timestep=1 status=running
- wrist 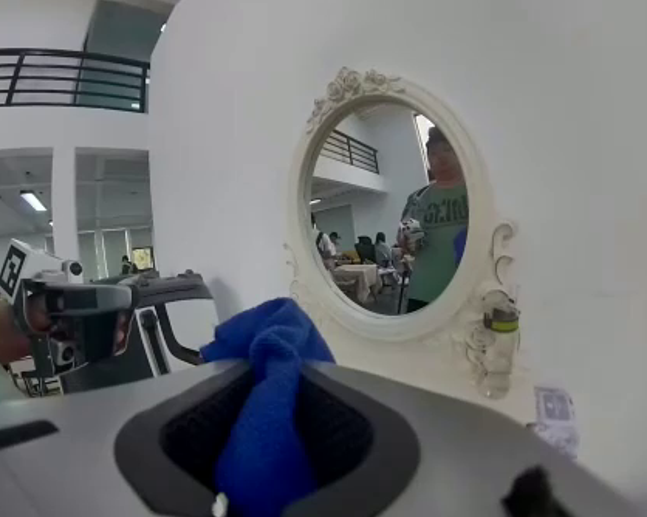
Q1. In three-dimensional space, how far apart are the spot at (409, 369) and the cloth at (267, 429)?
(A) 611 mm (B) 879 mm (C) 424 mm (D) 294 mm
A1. A

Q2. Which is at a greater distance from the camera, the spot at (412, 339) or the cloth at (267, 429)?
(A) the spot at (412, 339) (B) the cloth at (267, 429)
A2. A

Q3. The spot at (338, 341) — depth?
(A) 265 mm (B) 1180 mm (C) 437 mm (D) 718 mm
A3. D

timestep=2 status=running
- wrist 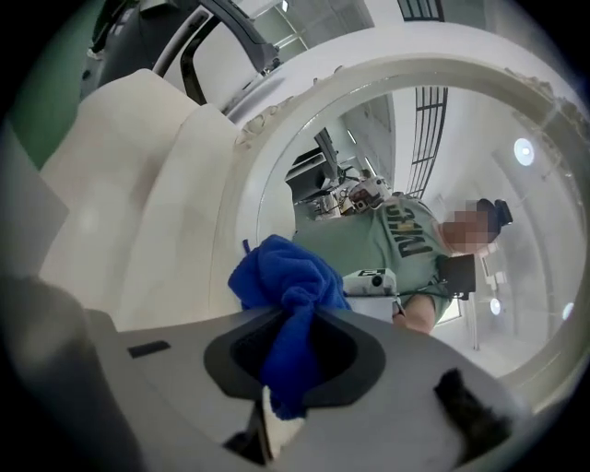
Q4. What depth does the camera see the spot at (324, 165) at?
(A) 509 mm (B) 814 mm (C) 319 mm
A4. B

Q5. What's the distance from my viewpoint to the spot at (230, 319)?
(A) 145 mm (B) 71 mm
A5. B

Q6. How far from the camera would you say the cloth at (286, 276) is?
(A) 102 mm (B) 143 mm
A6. A

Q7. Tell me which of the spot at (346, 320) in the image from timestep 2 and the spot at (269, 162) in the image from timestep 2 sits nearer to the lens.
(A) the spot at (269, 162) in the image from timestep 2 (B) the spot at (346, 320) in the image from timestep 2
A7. B

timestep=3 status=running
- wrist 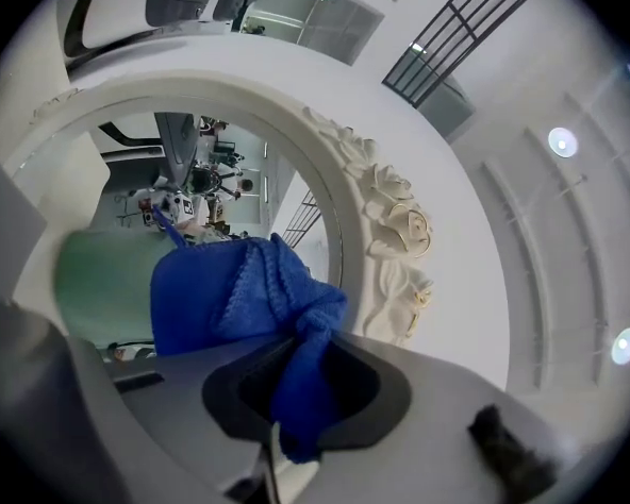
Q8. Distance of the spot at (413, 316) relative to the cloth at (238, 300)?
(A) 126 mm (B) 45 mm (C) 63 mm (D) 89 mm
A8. A

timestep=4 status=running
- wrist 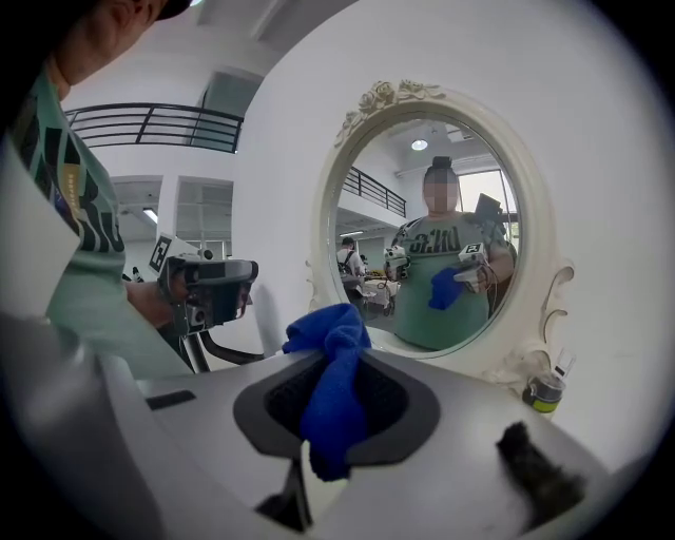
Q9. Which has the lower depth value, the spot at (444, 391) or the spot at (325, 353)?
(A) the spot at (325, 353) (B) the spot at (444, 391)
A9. B

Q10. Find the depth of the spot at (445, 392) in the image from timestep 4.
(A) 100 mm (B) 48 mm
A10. B

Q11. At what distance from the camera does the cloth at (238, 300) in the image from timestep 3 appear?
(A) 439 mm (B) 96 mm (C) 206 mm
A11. B

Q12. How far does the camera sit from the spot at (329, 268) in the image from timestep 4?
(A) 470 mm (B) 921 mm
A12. A

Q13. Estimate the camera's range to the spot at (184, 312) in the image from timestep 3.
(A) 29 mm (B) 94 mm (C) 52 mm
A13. B

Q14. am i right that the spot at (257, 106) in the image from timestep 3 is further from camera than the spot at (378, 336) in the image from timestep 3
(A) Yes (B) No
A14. A

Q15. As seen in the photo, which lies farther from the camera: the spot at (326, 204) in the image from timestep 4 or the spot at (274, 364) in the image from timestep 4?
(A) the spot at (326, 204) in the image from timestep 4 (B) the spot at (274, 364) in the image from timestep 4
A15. A

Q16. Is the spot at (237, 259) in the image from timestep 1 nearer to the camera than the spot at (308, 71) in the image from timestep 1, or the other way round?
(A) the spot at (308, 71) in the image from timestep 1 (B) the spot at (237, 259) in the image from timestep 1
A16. A

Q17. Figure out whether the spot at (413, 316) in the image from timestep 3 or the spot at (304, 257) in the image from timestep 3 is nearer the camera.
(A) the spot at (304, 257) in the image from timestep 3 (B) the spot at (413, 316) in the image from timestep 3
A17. B

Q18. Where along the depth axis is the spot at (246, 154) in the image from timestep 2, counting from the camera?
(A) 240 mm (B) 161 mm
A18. A

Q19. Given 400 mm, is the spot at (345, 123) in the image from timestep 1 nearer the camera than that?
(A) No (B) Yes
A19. A

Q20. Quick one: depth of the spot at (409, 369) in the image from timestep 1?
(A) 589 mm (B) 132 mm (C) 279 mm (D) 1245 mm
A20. A

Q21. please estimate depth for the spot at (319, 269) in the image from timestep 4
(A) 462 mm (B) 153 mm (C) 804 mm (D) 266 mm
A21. A

